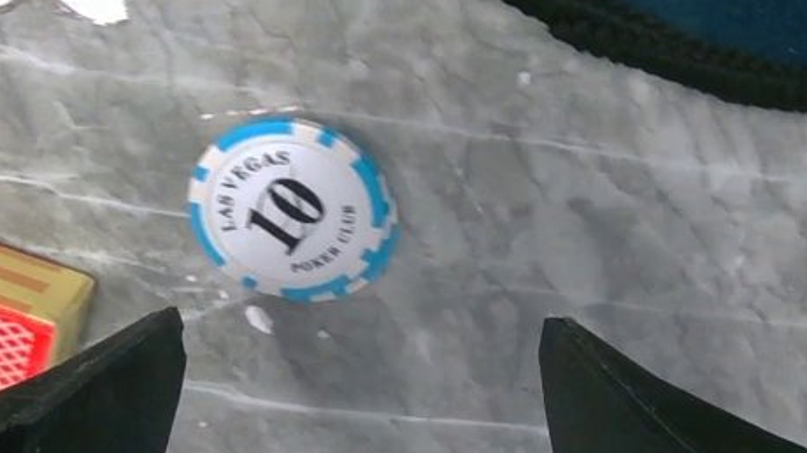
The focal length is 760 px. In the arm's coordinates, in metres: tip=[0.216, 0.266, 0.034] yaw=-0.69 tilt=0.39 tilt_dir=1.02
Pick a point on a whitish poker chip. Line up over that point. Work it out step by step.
Whitish poker chip: pixel (293, 213)
Where the gripper would land: (366, 282)
Error right in the image ≈ -0.015 m
Error up in the image ≈ 0.018 m
Image right, in the arm's axes = (cos(yaw), sin(yaw)) = (cos(-0.69), sin(-0.69)) = (0.771, -0.637)
Image up, in the arm's axes = (-sin(yaw), cos(yaw)) = (0.637, 0.771)
Move = error right * image right + error up * image up = -0.015 * (0.771, -0.637) + 0.018 * (0.637, 0.771) = (0.000, 0.023) m
Goal = tip + move = (0.216, 0.266) + (0.000, 0.023) = (0.216, 0.289) m
Length of the move = sqrt(0.000^2 + 0.023^2) = 0.023 m
Lined up before the move (within 0.02 m)? 0.023 >= 0.02, so no
